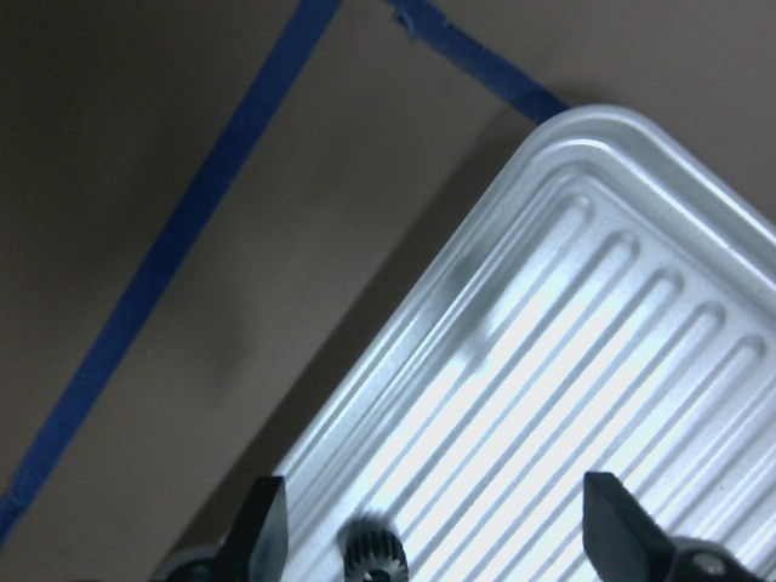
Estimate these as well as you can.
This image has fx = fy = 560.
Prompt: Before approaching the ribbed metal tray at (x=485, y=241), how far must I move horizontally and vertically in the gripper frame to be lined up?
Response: Right by 1.8 cm, then up by 7.1 cm

